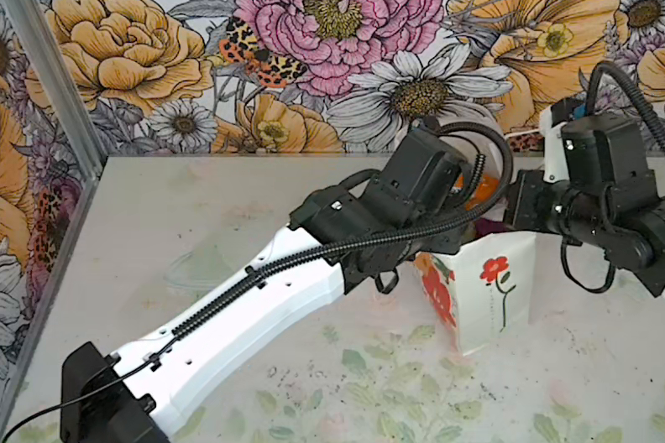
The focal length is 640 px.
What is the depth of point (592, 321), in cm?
102.6
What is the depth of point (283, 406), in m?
0.916
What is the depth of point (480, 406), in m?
0.920
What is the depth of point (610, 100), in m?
1.183
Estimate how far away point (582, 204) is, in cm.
61.7
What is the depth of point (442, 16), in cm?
104.5
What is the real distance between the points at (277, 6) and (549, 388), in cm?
72.4
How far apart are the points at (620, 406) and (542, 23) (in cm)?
61.2
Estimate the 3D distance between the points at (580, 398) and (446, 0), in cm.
64.6
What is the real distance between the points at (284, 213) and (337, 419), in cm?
39.4
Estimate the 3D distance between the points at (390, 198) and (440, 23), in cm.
57.2
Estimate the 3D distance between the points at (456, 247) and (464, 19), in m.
0.512
